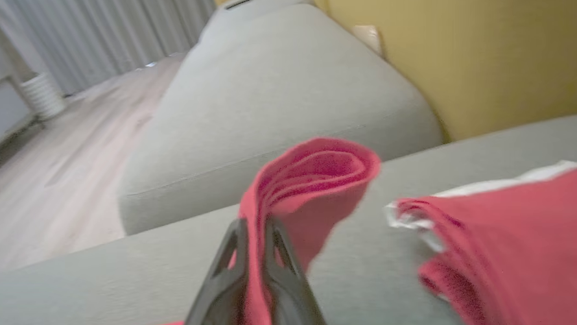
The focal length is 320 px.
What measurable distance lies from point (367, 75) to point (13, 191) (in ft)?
6.647

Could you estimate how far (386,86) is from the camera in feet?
1.803

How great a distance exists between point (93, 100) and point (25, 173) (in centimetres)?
129.4

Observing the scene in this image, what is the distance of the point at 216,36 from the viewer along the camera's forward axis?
4.103ft

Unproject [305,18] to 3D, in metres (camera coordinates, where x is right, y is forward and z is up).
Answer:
(0.047, 1.060, 0.443)

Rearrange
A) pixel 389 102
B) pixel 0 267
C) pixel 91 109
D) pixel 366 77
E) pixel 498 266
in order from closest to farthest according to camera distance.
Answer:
1. pixel 498 266
2. pixel 389 102
3. pixel 366 77
4. pixel 0 267
5. pixel 91 109

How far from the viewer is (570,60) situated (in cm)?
38.8

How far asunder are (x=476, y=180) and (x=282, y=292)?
269 millimetres

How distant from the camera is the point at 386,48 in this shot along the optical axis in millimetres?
737

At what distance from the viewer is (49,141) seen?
2245mm

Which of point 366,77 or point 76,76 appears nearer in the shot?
point 366,77

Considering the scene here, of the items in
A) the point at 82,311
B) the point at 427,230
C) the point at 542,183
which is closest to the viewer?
the point at 427,230

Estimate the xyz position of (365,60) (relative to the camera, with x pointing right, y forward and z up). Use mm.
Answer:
(142, 645, 188)

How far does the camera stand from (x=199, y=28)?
3.389m

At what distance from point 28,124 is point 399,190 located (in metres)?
3.522

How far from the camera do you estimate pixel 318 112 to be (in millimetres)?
520

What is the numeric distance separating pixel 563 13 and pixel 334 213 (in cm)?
39.3

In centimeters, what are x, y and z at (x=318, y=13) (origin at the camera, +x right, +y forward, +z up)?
(9.5, 114.4, 49.2)

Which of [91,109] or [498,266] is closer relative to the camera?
[498,266]

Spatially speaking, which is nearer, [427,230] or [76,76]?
[427,230]

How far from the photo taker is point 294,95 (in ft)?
1.894

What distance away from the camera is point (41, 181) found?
1605 mm

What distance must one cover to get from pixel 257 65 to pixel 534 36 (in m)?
0.511
